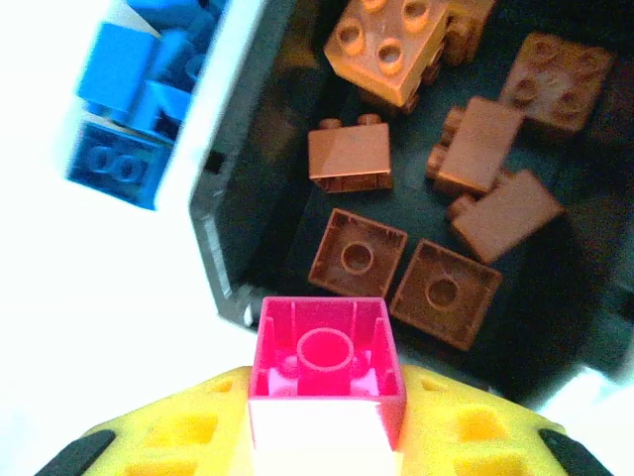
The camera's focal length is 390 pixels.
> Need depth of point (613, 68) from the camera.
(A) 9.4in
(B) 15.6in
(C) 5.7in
(C)
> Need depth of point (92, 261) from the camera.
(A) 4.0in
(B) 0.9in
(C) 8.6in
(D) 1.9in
(C)
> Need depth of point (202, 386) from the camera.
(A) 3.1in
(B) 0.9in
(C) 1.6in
(A)
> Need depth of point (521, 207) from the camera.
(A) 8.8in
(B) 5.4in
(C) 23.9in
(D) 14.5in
(B)
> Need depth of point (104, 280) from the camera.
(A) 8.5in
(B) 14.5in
(A)
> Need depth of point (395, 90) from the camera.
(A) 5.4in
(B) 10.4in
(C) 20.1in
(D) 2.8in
(A)
